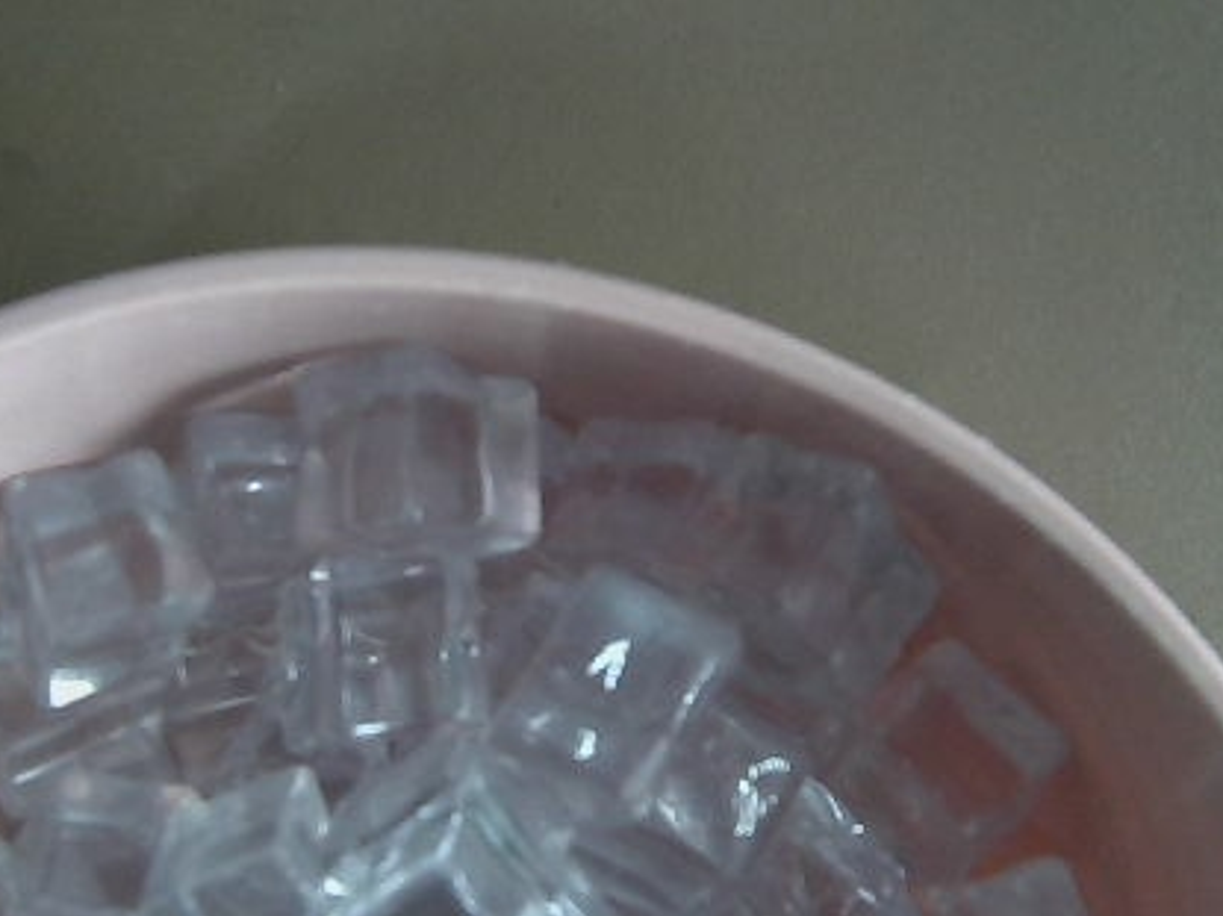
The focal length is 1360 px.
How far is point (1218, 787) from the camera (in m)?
0.134
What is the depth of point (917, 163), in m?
0.212
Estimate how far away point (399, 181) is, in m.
0.217
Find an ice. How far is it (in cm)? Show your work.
Location: (98, 575)
Edges: (58, 469), (134, 676)
Span in the image = sqrt((134 - 58)^2 + (676 - 469)^2) = 221 px
Real span: about 2.8 cm
Depth = focal length * real span / span in the image = 1360 * 2.8 / 221 = 17.2 cm
